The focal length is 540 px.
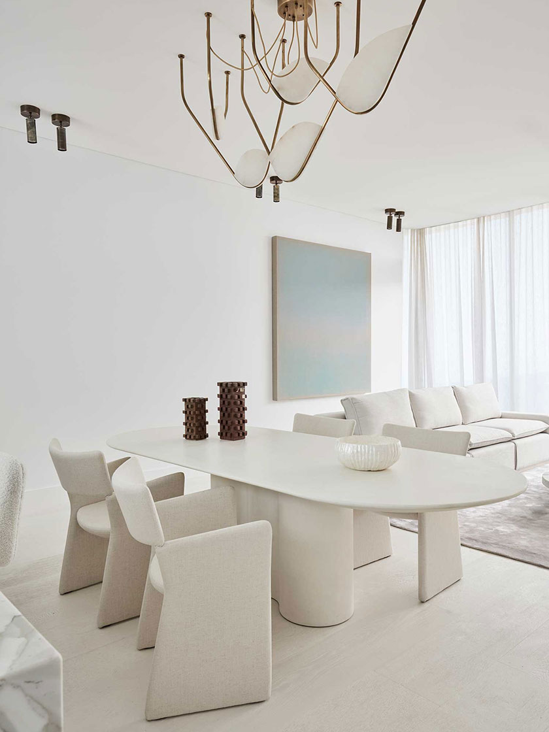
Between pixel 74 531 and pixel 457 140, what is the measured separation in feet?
11.9

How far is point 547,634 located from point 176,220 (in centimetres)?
398

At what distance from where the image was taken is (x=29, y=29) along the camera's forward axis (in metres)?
2.62

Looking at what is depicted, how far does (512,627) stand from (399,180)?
387 cm

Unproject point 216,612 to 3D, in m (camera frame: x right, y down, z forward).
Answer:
(-0.18, 0.77, 1.71)

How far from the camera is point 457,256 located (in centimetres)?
674

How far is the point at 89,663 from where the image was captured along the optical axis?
199cm

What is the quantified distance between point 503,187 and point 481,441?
2459 millimetres

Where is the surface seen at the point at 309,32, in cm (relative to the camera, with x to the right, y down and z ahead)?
(16, -151, 247)

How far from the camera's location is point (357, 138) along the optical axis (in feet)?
12.8

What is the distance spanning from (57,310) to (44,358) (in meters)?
0.37

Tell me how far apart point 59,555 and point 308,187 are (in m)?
3.81

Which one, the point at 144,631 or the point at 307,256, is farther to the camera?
the point at 307,256

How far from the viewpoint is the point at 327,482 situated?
6.25ft

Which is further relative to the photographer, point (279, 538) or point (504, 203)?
point (504, 203)

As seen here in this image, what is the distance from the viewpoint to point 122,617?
7.53ft

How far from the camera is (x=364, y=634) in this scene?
2.17m

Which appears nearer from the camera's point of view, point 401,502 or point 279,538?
point 401,502

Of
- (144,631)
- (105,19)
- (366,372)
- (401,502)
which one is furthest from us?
(366,372)

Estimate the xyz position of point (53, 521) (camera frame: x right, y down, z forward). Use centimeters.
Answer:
(-147, 104, 362)

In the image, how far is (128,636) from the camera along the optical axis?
7.16ft

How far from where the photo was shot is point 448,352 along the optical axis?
687 cm

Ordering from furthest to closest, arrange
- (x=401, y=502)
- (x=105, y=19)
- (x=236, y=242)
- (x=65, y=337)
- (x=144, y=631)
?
(x=236, y=242) > (x=65, y=337) > (x=105, y=19) > (x=144, y=631) > (x=401, y=502)
